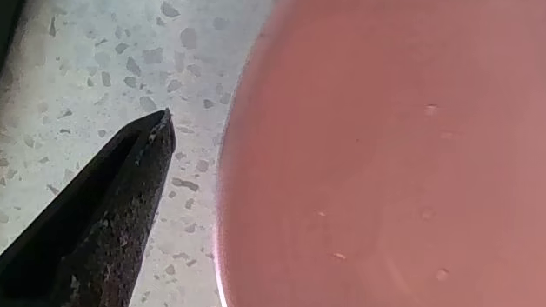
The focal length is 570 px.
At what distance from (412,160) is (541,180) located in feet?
0.137

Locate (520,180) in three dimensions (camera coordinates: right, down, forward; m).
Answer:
(0.073, 0.008, 0.161)

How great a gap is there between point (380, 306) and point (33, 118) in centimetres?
10.8

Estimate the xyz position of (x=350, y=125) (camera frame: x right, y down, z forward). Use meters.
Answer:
(0.021, -0.007, 0.148)

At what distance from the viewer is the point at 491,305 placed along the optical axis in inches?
6.71

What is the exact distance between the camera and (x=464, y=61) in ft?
0.483

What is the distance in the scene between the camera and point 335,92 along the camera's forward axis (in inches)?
5.63

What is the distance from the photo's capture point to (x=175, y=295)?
0.166m

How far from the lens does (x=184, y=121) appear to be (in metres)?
0.152

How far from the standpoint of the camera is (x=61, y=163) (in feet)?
0.512

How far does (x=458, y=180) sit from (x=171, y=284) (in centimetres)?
8.9

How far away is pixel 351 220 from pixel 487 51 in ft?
0.192

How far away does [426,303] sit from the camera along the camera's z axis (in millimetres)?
167

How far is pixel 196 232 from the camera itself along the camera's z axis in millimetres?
163

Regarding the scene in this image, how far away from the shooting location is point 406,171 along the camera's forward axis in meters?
0.155

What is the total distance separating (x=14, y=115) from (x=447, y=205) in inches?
4.72

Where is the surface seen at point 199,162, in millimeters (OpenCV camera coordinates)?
(-20, 2, 157)
